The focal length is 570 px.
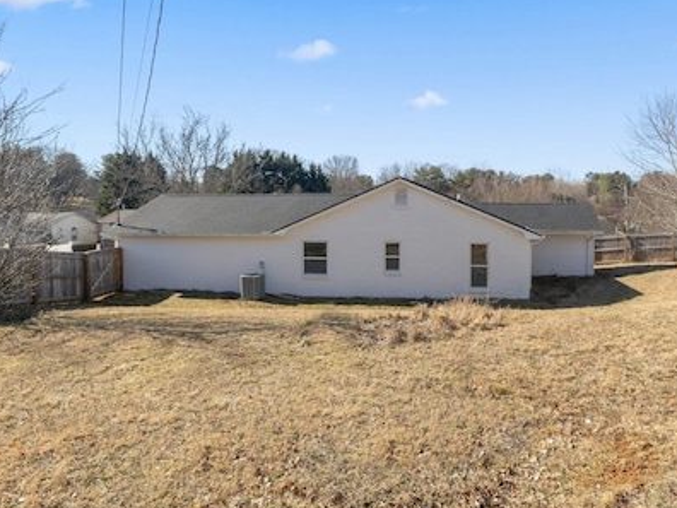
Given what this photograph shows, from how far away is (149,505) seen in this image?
4.72 meters

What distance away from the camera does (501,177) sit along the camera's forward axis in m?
59.7

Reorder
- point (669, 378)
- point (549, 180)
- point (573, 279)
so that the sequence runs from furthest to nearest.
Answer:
point (549, 180) > point (573, 279) > point (669, 378)

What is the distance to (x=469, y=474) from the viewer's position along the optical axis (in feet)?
15.4

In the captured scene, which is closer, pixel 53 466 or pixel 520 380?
pixel 53 466

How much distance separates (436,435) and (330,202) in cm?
1671

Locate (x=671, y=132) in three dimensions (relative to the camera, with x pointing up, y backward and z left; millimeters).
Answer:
(6371, -27756, -17519)

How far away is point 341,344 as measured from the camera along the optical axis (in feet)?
30.8

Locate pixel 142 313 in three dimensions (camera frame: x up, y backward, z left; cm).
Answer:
(-150, -1503, 487)

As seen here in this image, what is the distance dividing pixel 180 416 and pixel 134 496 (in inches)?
66.4

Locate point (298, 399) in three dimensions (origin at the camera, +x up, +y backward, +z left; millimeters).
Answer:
(-1702, -6809, 441)

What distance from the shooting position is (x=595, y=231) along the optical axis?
22401 mm

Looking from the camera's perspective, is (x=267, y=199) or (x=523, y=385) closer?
(x=523, y=385)

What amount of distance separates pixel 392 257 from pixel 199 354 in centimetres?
1077

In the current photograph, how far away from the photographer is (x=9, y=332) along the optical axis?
39.1 ft

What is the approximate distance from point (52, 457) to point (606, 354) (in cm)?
665

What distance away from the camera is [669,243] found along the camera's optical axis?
95.8 ft

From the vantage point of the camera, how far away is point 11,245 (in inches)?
526

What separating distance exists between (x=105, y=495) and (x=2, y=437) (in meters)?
2.18

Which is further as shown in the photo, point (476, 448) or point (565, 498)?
point (476, 448)

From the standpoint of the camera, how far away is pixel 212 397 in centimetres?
713

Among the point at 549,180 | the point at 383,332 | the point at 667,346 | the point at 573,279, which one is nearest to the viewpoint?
the point at 667,346

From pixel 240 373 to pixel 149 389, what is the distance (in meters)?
1.15
